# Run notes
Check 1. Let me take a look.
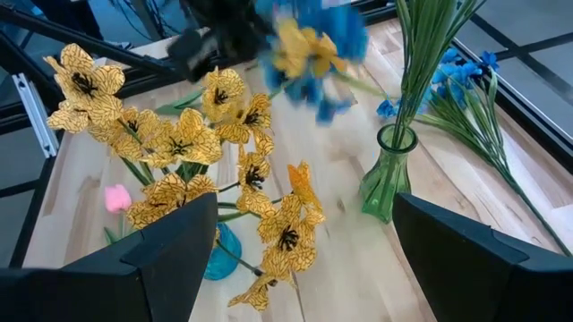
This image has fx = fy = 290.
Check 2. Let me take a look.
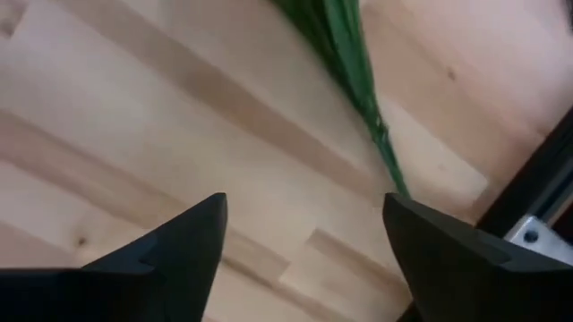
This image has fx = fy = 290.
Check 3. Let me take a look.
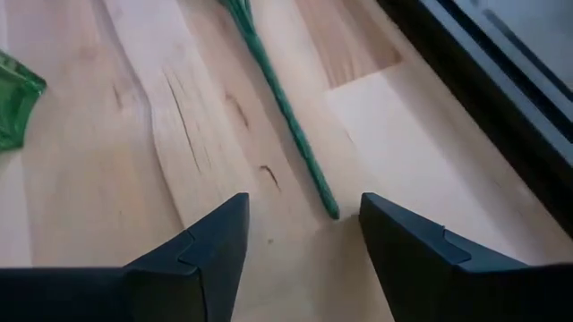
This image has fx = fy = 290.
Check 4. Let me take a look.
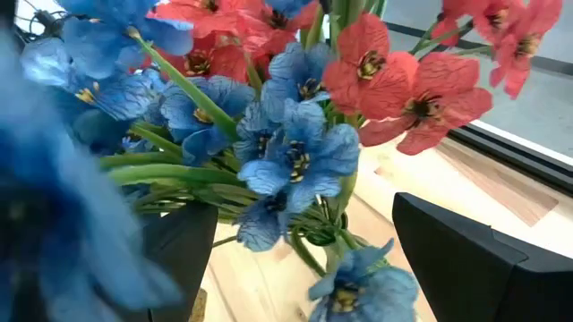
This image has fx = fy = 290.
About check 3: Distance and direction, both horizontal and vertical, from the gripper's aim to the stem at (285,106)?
Left: 0.01m; up: 0.03m.
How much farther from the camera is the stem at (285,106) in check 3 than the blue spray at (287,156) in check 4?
0.04m.
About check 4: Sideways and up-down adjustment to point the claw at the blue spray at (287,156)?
Left: 0.01m; up: 0.03m.
